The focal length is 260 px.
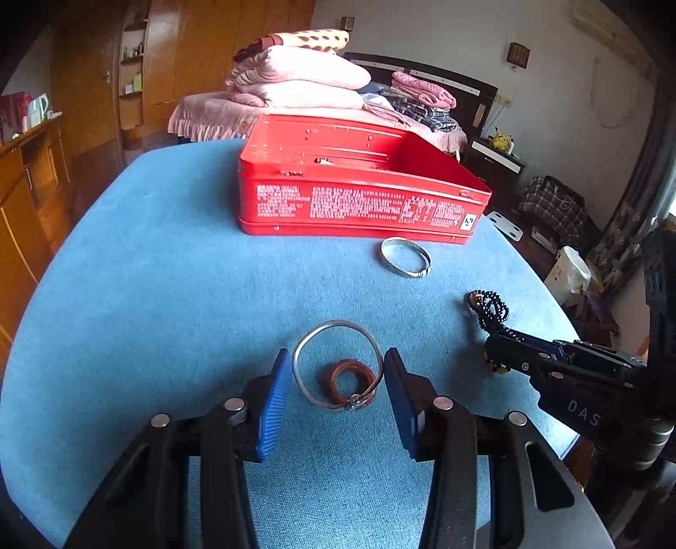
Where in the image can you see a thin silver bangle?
(303, 351)

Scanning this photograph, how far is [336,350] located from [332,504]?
90 millimetres

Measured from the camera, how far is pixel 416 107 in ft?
4.66

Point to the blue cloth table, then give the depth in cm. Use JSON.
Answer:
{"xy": [169, 275], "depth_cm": 17.0}

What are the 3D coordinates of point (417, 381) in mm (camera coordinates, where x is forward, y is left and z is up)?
(85, -28, -33)

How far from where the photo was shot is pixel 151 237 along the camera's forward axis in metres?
0.19

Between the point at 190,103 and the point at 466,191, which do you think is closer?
the point at 466,191

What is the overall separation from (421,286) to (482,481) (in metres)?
0.16

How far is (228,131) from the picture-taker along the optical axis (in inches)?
40.16

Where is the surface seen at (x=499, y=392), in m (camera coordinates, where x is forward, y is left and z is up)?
(0.147, -0.114, -0.074)

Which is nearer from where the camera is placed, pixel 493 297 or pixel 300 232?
pixel 493 297

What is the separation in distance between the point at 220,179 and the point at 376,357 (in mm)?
279

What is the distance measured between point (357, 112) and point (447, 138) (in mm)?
906

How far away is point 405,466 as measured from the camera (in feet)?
0.36

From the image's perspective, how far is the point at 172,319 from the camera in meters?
0.15

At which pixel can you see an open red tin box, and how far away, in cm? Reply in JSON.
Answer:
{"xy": [359, 199], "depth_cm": 20.8}

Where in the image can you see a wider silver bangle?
(406, 258)

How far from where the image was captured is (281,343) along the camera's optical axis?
0.15 m

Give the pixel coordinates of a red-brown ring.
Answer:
(336,371)

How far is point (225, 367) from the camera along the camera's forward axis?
13.3 centimetres

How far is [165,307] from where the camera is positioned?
151 mm
